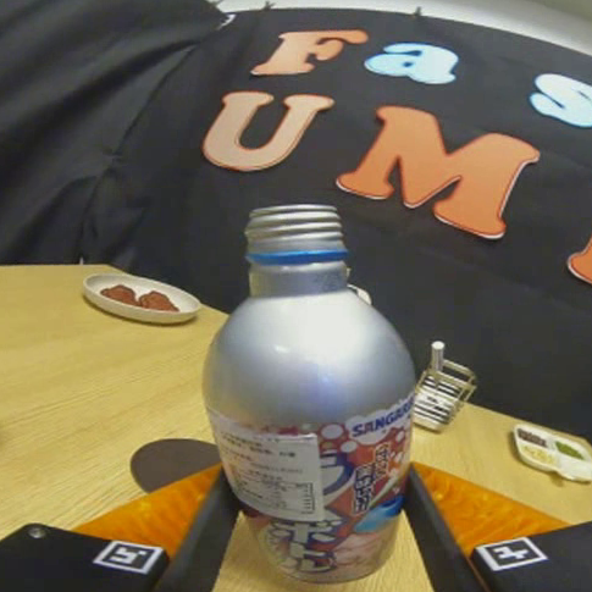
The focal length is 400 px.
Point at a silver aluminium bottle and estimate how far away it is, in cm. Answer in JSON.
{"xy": [311, 363], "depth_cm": 10.1}
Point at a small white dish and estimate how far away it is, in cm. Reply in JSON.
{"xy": [555, 452], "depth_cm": 55.4}
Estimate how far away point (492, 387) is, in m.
0.797
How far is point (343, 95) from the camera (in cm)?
77.3
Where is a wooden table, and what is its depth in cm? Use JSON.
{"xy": [66, 387], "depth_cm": 32.7}
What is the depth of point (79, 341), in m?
0.437
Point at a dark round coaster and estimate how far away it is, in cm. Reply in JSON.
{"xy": [166, 463], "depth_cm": 28.3}
